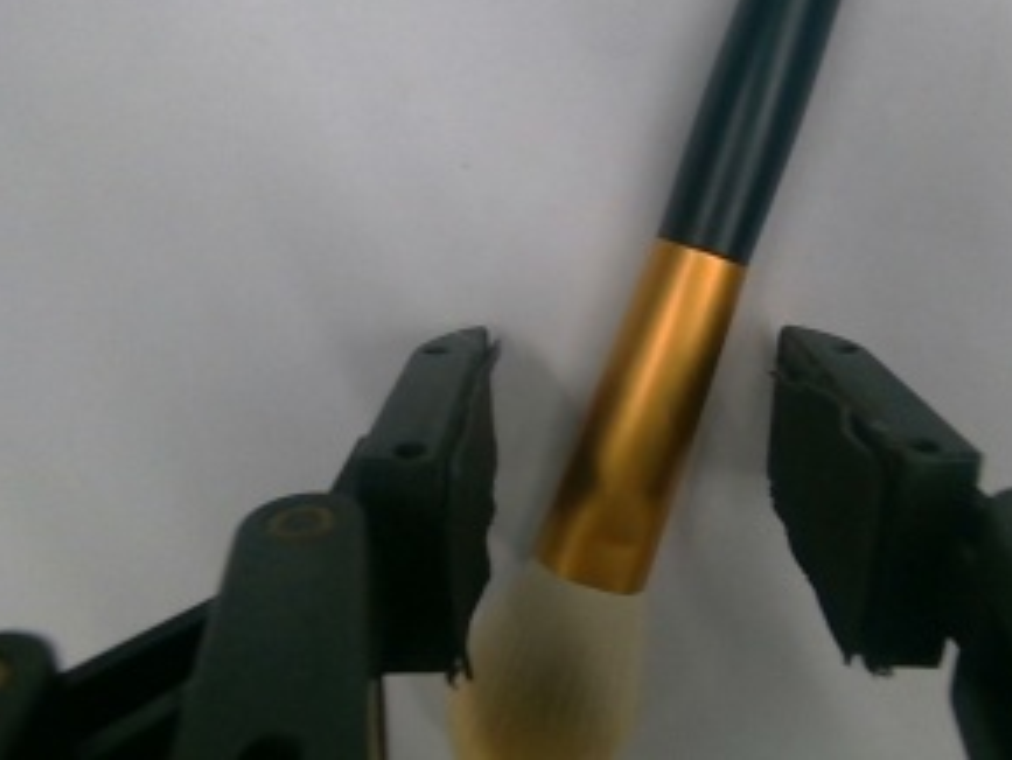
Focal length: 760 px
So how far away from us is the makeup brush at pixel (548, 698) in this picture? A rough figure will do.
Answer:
Roughly 10 cm
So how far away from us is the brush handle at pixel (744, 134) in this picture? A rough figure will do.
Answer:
Roughly 9 cm
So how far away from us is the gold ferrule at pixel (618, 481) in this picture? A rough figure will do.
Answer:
Roughly 10 cm
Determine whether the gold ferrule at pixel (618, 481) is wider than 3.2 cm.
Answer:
No
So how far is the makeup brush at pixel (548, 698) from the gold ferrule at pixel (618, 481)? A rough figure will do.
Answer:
Roughly 3 cm
